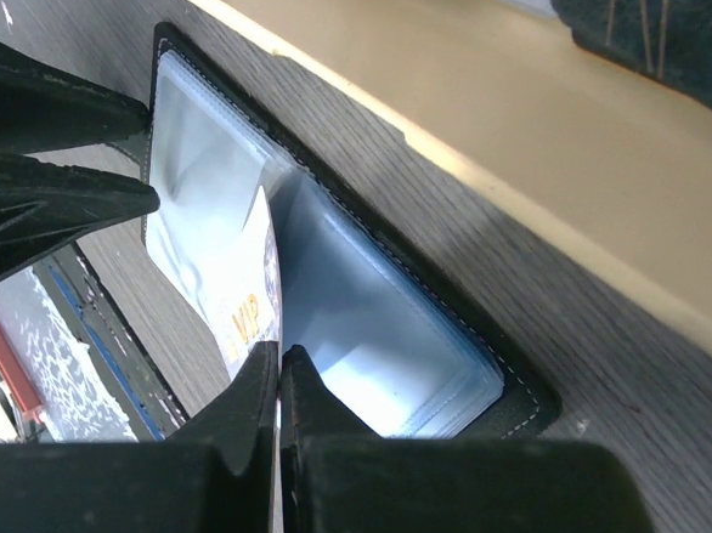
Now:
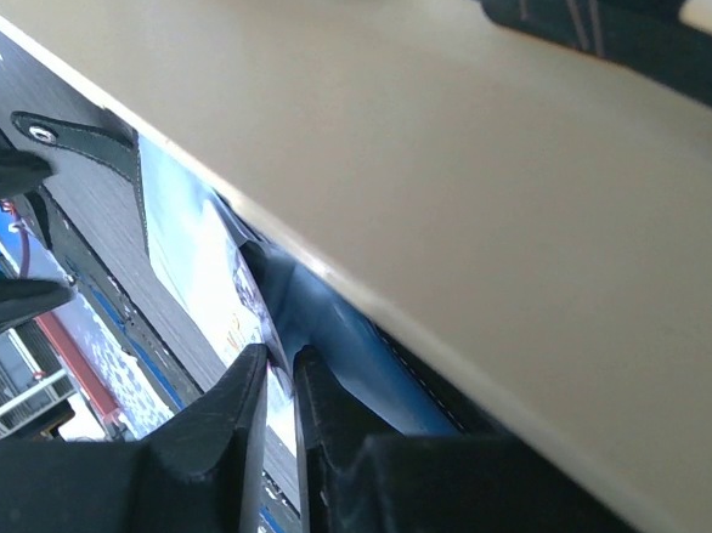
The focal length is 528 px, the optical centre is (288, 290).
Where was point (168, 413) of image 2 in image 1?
[113, 406]
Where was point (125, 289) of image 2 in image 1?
[96, 270]
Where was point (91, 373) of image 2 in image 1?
[17, 365]
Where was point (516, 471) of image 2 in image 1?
on the gripper
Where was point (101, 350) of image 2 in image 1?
[40, 338]
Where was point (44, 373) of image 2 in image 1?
out of view
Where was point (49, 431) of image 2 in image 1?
out of view
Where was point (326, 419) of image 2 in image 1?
on the gripper
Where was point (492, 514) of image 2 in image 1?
on the gripper
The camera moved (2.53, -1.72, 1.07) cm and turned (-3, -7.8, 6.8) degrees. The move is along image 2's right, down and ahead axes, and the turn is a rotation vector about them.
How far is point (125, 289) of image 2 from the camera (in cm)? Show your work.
Match in image 1: (96, 270)
Lens distortion: small
Without the rotation = (96, 270) rotated by (3, 7.8, -6.8) degrees = (171, 261)
Disparity in x = 171 − 125 = 46 px
Pixels from centre = 171 − 288 = -117 px
Depth = (focal length × move right − pixels from centre × move ahead) / disparity = (528 × 2.53 − (-117) × 1.07) / 46 = (1335.84 − (-125.19)) / 46 = 1461.03 / 46 = 31.8 cm
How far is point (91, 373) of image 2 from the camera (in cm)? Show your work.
Match in image 1: (17, 365)
Lens distortion: small
Without the rotation = (17, 365) rotated by (3, 7.8, -6.8) degrees = (112, 359)
Disparity in x = 112 − 91 = 21 px
Pixels from centre = 112 − 288 = -176 px
Depth = (focal length × move right − pixels from centre × move ahead) / disparity = (528 × 2.53 − (-176) × 1.07) / 21 = (1335.84 − (-188.32)) / 21 = 1524.16 / 21 = 72.6 cm
